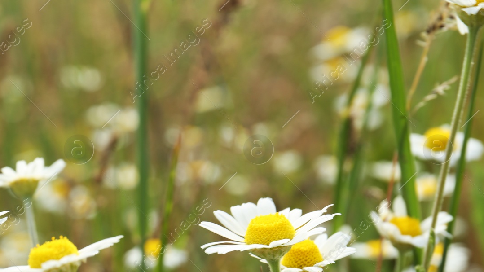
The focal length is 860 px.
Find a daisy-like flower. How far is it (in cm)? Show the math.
Location: (264, 228)
Opposite edges: (202, 227), (337, 214)
Span in the image = √((337 - 202)² + (227 - 214)²) = 136 px
Real span ≈ 3.1 cm
Depth = focal length × real span / span in the image = 860 × 3.1 / 136 = 19.6 cm
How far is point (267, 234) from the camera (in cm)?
19.2
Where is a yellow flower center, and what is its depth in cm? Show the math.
Location: (269, 229)
Opposite edges: (244, 234), (292, 225)
Span in the image = √((292 - 244)² + (234 - 225)²) = 49 px
Real span ≈ 1.1 cm
Depth = focal length × real span / span in the image = 860 × 1.1 / 49 = 19.3 cm
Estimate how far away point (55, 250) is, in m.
0.187
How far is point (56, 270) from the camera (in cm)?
18.6
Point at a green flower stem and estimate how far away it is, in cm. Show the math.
Location: (453, 127)
Opposite edges: (425, 267), (475, 26)
Span in the image = √((475 - 425)² + (267 - 26)²) = 246 px
Real span ≈ 6.4 cm
Depth = focal length × real span / span in the image = 860 × 6.4 / 246 = 22.4 cm
